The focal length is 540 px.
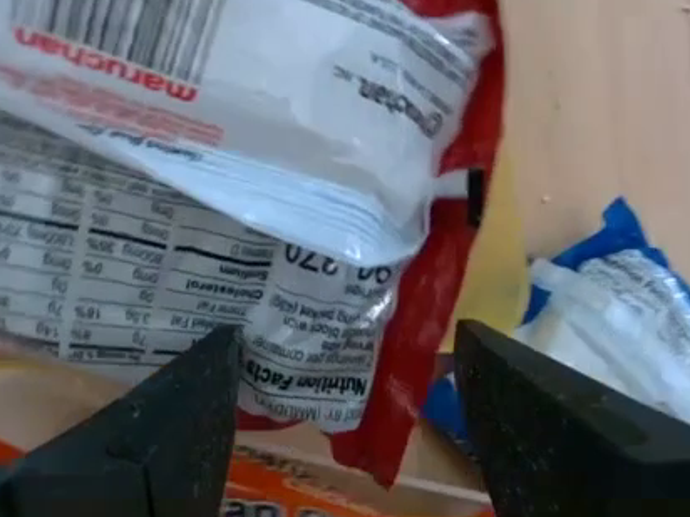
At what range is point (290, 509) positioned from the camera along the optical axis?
0.389 ft

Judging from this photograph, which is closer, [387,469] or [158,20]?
[158,20]

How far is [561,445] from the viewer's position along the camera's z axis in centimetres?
7.3

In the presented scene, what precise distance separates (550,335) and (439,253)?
0.326ft

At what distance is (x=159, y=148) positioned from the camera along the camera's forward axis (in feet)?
0.285

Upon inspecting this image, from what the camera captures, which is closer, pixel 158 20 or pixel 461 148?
pixel 158 20

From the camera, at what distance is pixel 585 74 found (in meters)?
0.258

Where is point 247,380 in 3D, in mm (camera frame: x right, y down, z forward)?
(-19, 23, 103)

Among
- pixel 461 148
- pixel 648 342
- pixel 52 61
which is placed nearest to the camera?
pixel 52 61

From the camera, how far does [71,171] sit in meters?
0.087

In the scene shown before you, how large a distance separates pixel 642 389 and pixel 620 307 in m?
0.027

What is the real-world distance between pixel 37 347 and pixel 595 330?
169 millimetres

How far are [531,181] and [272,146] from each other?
0.568 ft

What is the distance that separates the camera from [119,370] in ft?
0.324

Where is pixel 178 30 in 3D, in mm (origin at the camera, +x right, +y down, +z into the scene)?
(-28, -38, 87)

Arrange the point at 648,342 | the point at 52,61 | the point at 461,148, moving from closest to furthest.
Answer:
1. the point at 52,61
2. the point at 461,148
3. the point at 648,342

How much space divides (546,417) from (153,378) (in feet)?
0.183

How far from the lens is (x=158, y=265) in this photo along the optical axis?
0.303ft

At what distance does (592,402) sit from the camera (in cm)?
7.5

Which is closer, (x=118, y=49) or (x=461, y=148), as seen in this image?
(x=118, y=49)

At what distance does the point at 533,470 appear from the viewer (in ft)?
0.262

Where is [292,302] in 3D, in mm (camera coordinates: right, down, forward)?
(-10, 8, 97)

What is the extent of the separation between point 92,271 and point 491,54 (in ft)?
0.285
